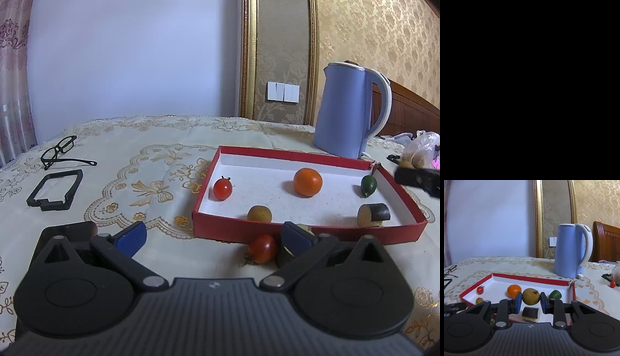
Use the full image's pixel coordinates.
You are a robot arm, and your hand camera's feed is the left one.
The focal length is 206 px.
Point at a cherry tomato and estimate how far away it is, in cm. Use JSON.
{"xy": [223, 188], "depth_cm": 25.8}
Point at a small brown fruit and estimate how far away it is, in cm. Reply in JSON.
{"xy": [259, 214], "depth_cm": 20.8}
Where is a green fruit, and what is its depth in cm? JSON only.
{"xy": [368, 186], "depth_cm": 26.2}
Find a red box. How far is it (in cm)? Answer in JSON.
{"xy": [234, 228], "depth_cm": 19.0}
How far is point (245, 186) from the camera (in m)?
0.298
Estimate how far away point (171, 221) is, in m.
0.227
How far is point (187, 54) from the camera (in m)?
0.862
